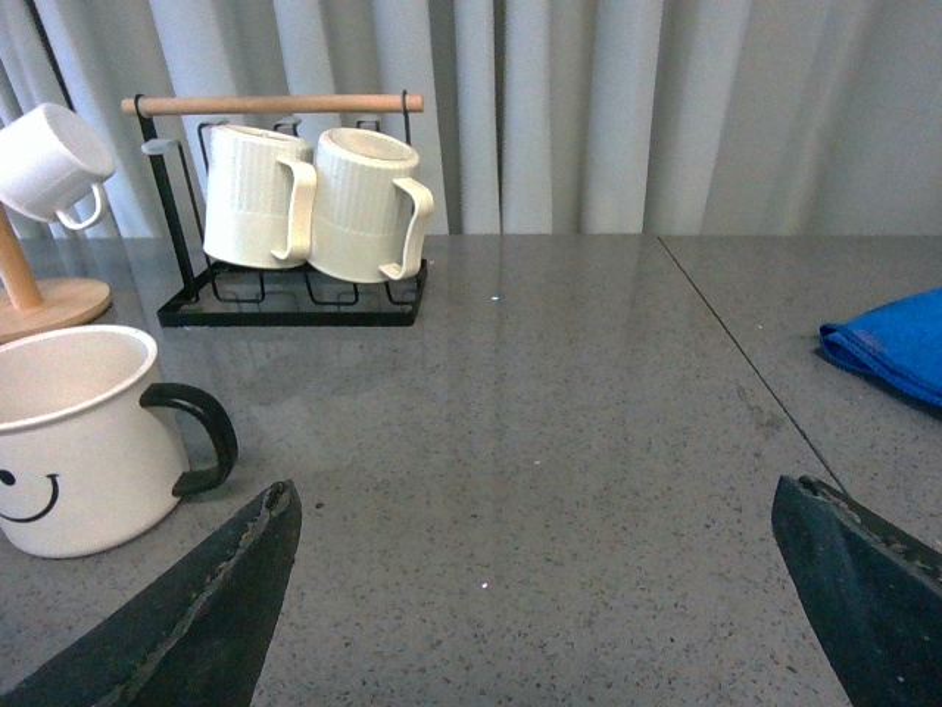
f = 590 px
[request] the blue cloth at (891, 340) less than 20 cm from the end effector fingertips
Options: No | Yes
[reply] No
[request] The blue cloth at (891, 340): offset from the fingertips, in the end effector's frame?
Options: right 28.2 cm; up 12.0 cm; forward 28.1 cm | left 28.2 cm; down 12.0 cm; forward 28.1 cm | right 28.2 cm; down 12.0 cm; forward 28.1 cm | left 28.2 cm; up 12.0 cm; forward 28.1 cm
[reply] right 28.2 cm; down 12.0 cm; forward 28.1 cm
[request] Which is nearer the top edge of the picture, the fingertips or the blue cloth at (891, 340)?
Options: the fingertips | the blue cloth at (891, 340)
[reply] the blue cloth at (891, 340)
